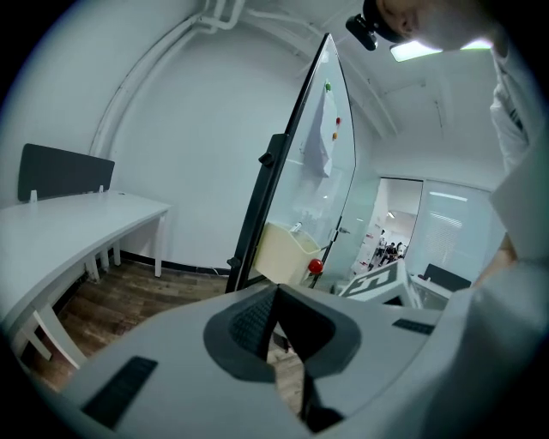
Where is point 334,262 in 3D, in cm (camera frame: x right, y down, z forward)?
(99.5, 72.9, 198.6)

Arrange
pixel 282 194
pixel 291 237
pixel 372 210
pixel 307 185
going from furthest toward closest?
pixel 372 210
pixel 307 185
pixel 282 194
pixel 291 237

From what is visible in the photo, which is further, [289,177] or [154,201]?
[154,201]

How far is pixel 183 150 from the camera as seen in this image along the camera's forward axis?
1.034 meters

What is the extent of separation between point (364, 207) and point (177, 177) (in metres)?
2.679

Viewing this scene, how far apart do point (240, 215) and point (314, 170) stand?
3.940 feet

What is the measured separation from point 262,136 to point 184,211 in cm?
119.0

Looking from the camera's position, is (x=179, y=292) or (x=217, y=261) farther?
(x=217, y=261)

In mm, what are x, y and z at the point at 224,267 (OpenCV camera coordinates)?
(-632, 618, 1521)

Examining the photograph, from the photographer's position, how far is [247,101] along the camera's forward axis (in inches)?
45.39

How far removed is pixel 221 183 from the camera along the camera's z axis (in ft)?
4.244

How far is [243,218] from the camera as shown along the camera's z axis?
1475 mm

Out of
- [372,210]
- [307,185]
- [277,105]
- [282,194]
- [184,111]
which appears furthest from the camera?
[372,210]

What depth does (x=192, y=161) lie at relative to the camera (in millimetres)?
1110

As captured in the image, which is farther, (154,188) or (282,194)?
(154,188)

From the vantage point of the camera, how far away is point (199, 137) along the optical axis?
1.071 m

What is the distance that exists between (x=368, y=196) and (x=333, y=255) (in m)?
1.218

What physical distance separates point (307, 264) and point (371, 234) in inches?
121.55

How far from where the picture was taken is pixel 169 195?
1.082m

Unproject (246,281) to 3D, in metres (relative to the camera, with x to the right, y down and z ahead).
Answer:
(-0.059, 0.134, 0.258)

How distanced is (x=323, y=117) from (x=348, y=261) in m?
2.489

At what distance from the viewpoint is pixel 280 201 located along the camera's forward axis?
0.912 ft

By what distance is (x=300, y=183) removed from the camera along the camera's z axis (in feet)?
1.090
